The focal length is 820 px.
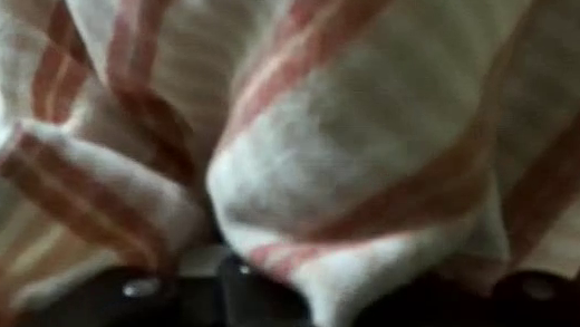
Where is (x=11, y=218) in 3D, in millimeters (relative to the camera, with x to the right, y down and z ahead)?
(-39, 8, 110)

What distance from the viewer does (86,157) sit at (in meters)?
0.113

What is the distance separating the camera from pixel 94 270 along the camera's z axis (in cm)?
11.5

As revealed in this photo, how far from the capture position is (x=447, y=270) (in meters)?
0.118

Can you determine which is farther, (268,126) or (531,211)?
(531,211)

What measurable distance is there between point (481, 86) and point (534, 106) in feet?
0.098

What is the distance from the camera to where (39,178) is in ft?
0.363

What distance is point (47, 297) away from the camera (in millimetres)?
112

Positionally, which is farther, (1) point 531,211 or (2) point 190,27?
(1) point 531,211

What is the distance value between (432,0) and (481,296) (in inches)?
2.05

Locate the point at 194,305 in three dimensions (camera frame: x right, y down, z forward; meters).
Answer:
(-0.014, 0.021, 0.124)

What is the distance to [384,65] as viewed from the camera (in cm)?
9.8

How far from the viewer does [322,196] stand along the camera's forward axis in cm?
10.5

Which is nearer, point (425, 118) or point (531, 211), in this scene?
point (425, 118)

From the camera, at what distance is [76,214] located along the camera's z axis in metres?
0.113

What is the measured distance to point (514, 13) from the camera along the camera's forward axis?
103 millimetres

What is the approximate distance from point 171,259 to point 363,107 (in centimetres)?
3.8

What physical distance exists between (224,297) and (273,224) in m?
0.018

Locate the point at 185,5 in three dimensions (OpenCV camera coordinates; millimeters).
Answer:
(-13, -20, 103)

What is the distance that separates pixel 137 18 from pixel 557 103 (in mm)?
63

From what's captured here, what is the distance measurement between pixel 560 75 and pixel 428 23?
3.7 centimetres
